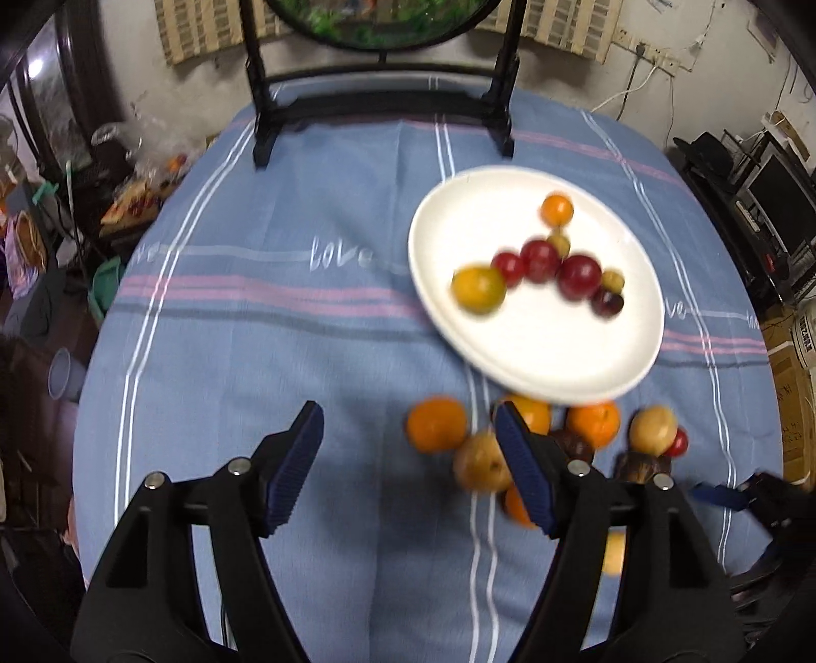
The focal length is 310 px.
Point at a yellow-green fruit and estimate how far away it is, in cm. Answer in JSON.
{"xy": [477, 286], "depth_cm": 22.3}
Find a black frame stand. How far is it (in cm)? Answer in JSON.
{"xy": [488, 109], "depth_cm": 37.3}
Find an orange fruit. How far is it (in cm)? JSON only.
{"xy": [596, 424], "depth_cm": 18.7}
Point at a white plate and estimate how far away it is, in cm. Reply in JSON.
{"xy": [548, 348], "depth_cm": 23.8}
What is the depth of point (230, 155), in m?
0.35
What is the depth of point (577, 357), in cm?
23.5
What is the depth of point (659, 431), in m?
0.18
